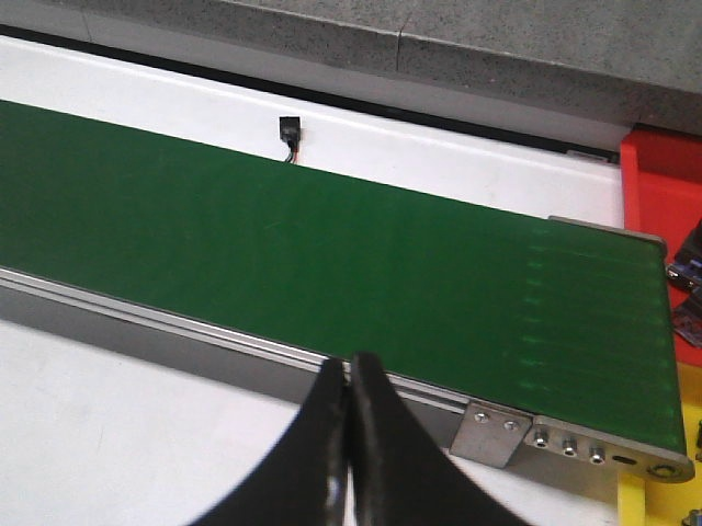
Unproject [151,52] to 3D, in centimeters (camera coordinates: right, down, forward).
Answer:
(-21.8, -22.0, 60.5)

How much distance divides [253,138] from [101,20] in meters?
0.23

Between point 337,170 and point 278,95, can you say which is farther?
point 278,95

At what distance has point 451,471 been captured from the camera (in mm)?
73

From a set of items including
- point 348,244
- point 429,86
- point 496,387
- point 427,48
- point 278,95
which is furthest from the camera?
point 278,95

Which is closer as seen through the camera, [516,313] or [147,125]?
[516,313]

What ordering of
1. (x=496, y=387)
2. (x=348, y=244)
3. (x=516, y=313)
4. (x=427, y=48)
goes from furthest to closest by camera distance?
(x=427, y=48) > (x=348, y=244) > (x=516, y=313) > (x=496, y=387)

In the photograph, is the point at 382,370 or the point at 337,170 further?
the point at 337,170

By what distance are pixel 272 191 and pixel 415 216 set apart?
103mm

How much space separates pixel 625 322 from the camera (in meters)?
0.32

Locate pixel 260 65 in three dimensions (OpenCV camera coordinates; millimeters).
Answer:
(-92, -195, 571)

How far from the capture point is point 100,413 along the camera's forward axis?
348 mm

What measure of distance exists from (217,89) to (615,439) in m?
0.50

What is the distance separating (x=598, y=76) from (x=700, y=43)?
0.403 feet

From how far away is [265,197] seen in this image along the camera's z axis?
38.0 cm

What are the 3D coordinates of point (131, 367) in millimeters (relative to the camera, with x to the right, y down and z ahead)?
(-147, 80, 369)

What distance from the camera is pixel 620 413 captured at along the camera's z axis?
0.929 feet

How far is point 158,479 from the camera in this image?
32.3 centimetres

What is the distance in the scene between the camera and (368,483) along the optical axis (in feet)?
0.25

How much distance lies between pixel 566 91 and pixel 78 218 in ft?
1.33

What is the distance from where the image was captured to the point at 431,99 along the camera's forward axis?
53.9cm

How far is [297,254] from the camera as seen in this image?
34.7 centimetres

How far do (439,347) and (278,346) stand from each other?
91mm
